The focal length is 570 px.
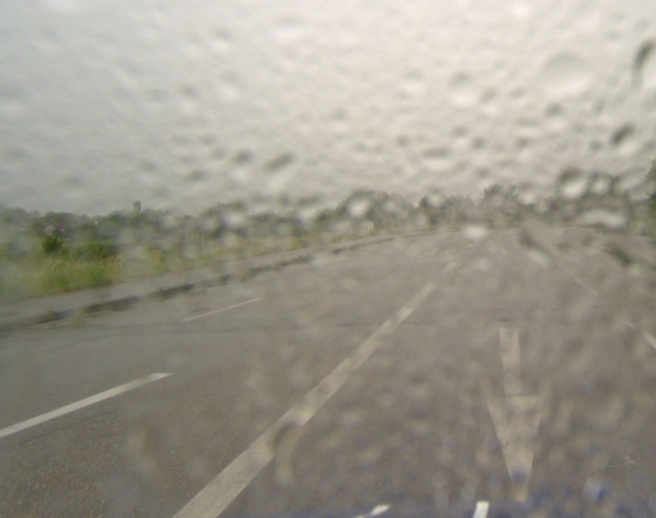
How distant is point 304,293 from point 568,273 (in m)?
6.78

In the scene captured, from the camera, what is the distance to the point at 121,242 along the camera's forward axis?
2737 inches

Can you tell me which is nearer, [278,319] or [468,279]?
[278,319]

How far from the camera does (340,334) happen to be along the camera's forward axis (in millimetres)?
8813

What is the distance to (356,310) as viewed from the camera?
11011 millimetres

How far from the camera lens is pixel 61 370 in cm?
850

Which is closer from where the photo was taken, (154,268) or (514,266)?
(514,266)

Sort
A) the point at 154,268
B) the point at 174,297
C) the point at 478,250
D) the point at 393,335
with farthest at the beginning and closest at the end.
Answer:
the point at 478,250
the point at 154,268
the point at 174,297
the point at 393,335

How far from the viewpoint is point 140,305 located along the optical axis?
14.8m

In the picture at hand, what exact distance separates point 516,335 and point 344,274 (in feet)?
36.5

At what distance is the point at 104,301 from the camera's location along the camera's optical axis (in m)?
14.9

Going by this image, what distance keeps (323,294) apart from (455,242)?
67.2 ft

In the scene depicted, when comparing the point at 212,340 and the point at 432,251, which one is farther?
the point at 432,251

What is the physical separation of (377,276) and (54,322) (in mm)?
7675

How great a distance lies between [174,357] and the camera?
8.57 metres

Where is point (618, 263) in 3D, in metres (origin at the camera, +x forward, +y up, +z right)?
(15.91, -0.22, 8.94)

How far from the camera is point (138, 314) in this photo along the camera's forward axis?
43.1 feet

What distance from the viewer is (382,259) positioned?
23471 mm

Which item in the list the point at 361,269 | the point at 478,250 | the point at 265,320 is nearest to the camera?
the point at 265,320

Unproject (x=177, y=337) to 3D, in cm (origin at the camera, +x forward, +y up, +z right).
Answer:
(997, -119, -215)

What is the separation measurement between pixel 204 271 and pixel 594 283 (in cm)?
1315

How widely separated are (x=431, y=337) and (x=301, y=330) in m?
2.34

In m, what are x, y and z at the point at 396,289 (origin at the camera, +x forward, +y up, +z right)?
(13.60, -0.71, 1.73)
